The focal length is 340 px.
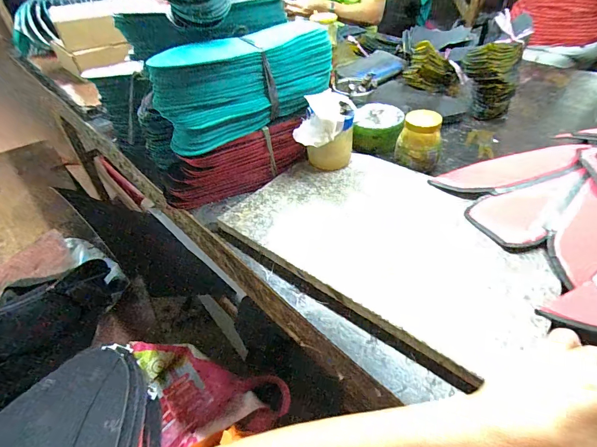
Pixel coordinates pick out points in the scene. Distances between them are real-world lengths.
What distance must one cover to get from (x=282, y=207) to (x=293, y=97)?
184 mm

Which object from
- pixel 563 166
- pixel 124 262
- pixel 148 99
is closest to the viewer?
pixel 563 166

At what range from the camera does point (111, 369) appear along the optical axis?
1.616 feet

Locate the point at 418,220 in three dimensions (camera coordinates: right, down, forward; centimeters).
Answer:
(16.8, -0.4, 48.0)

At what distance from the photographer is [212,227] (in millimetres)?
519

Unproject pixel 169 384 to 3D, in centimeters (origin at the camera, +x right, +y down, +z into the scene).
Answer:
(-21.8, 27.2, 58.3)

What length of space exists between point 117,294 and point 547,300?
2.355ft

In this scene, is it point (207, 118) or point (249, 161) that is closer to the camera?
point (207, 118)

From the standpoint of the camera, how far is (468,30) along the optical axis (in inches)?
32.72

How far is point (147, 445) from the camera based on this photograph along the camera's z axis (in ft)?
1.522

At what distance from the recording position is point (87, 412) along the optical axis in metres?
0.454

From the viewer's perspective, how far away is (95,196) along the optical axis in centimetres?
159.6

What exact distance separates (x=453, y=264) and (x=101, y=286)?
638 millimetres

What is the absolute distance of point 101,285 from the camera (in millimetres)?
681

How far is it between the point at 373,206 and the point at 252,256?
189 mm

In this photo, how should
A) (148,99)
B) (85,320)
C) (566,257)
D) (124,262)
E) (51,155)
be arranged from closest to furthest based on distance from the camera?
(566,257) < (148,99) < (85,320) < (124,262) < (51,155)

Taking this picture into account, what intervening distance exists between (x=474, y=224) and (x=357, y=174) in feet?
0.626

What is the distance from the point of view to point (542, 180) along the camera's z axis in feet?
1.546

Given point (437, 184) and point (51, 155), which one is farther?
point (51, 155)

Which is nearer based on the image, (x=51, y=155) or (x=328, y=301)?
(x=328, y=301)

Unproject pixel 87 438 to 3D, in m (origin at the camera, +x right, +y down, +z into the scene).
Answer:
(-0.265, 0.270, 0.432)

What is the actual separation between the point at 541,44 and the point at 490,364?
5.938 feet

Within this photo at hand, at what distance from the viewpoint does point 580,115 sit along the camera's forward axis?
28.47 inches
